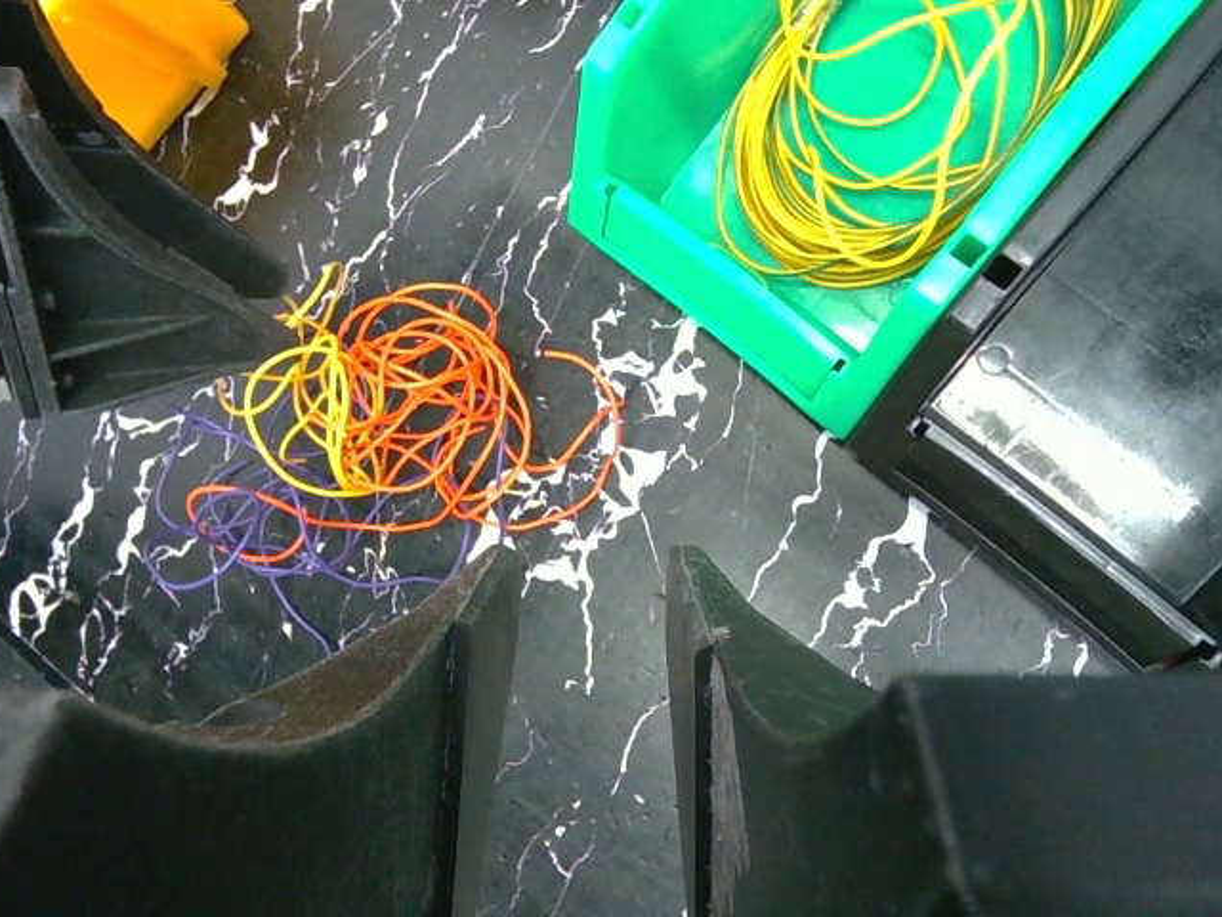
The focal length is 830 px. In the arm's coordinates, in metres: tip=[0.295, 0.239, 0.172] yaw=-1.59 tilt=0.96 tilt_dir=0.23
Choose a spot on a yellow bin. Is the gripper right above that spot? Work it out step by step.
Yellow bin: pixel (147, 48)
Spot straight below the gripper: (747, 534)
Offset right in the picture ~ -0.232 m
Offset up in the picture ~ 0.196 m
Picture right, in the arm's axes = (cos(yaw), sin(yaw)) = (cos(-1.59), sin(-1.59)) = (-0.019, -1.000)
Picture up, in the arm's axes = (-sin(yaw), cos(yaw)) = (1.000, -0.019)
Move = offset right * picture right + offset up * picture up = -0.232 * (-0.019, -1.000) + 0.196 * (1.000, -0.019) = (0.200, 0.228) m
New position = tip + move = (0.295, 0.239) + (0.200, 0.228) = (0.495, 0.467) m
Length of the move = sqrt(0.200**2 + 0.228**2) = 0.303 m
Lined up (within 0.02 m)? 0.303 >= 0.02, so no
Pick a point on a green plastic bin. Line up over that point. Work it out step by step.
Green plastic bin: pixel (827, 342)
Spot straight below the gripper: (747, 534)
Offset right in the picture ~ 0.034 m
Offset up in the picture ~ 0.059 m
Picture right, in the arm's axes = (cos(yaw), sin(yaw)) = (cos(-1.59), sin(-1.59)) = (-0.019, -1.000)
Picture up, in the arm's axes = (-sin(yaw), cos(yaw)) = (1.000, -0.019)
Move = offset right * picture right + offset up * picture up = 0.034 * (-0.019, -1.000) + 0.059 * (1.000, -0.019) = (0.058, -0.035) m
New position = tip + move = (0.295, 0.239) + (0.058, -0.035) = (0.353, 0.204) m
Length of the move = sqrt(0.058**2 + (-0.035)**2) = 0.068 m
Lined up before the move (within 0.02 m)? 0.068 >= 0.02, so no
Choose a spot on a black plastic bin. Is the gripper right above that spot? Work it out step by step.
Black plastic bin: pixel (1159, 409)
Spot straight below the gripper: (747, 534)
Offset right in the picture ~ 0.130 m
Offset up in the picture ~ 0.040 m
Picture right, in the arm's axes = (cos(yaw), sin(yaw)) = (cos(-1.59), sin(-1.59)) = (-0.019, -1.000)
Picture up, in the arm's axes = (-sin(yaw), cos(yaw)) = (1.000, -0.019)
Move = offset right * picture right + offset up * picture up = 0.130 * (-0.019, -1.000) + 0.040 * (1.000, -0.019) = (0.038, -0.131) m
New position = tip + move = (0.295, 0.239) + (0.038, -0.131) = (0.333, 0.108) m
Length of the move = sqrt(0.038**2 + (-0.131)**2) = 0.136 m
Lined up (within 0.02 m)? 0.136 >= 0.02, so no
